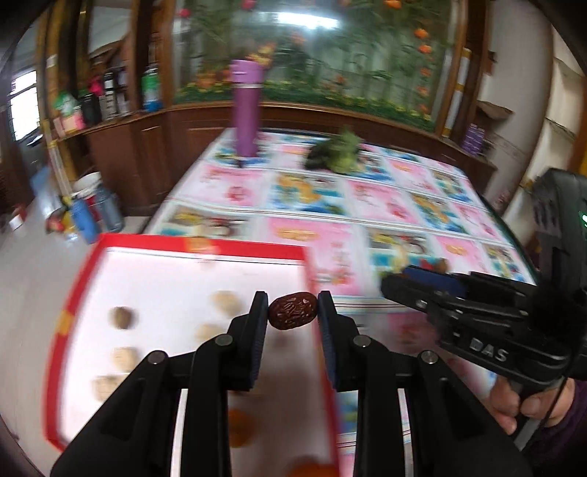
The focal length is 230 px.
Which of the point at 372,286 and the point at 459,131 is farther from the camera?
the point at 459,131

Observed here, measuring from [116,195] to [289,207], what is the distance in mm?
1526

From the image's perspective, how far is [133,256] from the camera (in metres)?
0.23

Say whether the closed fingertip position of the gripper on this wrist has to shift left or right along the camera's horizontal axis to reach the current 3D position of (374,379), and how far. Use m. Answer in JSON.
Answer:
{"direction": "right", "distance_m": 0.026}

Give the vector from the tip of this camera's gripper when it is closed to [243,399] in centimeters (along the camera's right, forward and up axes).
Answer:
(-3.9, 1.9, -9.4)

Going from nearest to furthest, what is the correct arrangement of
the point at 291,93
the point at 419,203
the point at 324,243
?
the point at 324,243 < the point at 419,203 < the point at 291,93

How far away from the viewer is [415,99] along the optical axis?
1.11m

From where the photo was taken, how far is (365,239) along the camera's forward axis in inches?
12.51

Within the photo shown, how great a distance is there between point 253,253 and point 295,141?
0.42m

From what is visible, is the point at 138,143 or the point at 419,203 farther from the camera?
the point at 138,143

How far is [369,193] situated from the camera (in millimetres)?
417

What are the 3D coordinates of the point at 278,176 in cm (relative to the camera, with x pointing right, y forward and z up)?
(-2.4, 42.2, 12.6)

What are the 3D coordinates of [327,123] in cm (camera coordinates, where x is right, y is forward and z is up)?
(20.6, 115.9, 68.0)

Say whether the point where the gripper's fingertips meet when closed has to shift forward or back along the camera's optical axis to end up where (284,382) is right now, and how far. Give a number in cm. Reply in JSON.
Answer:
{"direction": "forward", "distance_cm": 3.6}

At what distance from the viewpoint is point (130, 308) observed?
0.601ft

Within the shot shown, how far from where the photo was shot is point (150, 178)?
124.3 centimetres

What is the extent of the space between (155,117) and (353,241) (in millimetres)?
1362

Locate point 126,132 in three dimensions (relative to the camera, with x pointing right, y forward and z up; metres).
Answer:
(-0.962, 0.944, 0.640)

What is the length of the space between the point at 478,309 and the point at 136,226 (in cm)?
169.7

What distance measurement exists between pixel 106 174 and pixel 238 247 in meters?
1.56

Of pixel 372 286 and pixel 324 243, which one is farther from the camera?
pixel 324 243

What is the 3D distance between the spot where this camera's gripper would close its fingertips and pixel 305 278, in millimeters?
120

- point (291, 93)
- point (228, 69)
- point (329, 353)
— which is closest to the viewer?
point (329, 353)

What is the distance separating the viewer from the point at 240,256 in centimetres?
25.4

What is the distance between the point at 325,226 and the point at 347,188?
13.6 centimetres

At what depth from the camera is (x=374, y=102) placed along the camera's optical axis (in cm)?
114.0

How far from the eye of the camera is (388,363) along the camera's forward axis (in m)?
0.06
